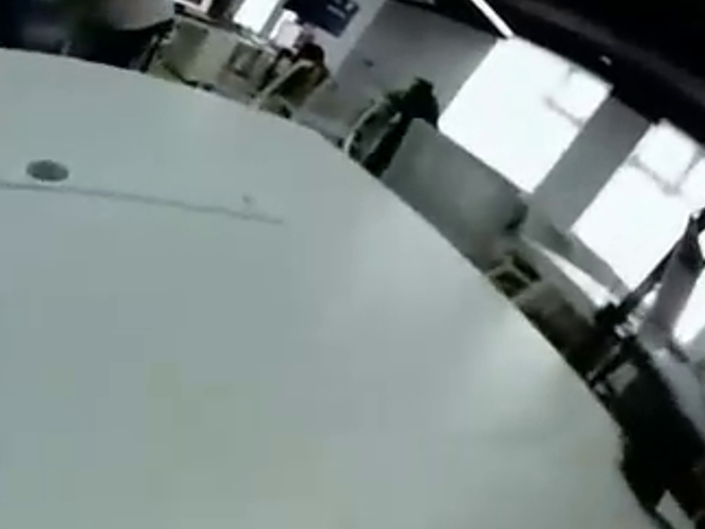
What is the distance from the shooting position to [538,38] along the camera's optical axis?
187.68 inches

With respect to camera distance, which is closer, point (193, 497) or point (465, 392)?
point (193, 497)

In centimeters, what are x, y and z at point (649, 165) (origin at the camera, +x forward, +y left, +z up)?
(397.7, -297.8, 119.6)

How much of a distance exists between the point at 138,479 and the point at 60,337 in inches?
3.51

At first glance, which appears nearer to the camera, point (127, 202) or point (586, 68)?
point (127, 202)

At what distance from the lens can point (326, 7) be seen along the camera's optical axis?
3190 mm

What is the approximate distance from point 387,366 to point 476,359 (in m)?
0.15

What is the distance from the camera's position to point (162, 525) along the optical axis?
0.15 metres

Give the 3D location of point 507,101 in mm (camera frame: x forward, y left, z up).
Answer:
(5023, -1777, 1991)

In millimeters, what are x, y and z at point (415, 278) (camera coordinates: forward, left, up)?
(565, -77, -17)

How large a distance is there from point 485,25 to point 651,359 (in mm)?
5780

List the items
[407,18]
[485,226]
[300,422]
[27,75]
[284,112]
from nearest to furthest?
[300,422] < [27,75] < [485,226] < [284,112] < [407,18]

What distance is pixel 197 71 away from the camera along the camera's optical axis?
4.82m

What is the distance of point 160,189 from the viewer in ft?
1.32

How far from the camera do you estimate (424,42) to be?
5.77 m

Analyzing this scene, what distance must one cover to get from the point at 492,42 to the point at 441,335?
5801 mm

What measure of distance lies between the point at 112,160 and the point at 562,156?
4.98 meters

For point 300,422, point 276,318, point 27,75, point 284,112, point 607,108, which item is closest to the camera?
point 300,422

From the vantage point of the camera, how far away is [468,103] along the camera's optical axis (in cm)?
531.7

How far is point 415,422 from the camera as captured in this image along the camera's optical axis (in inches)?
12.02

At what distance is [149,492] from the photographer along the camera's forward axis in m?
0.16

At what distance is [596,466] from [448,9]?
21.307 ft

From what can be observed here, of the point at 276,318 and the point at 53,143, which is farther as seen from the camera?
the point at 53,143
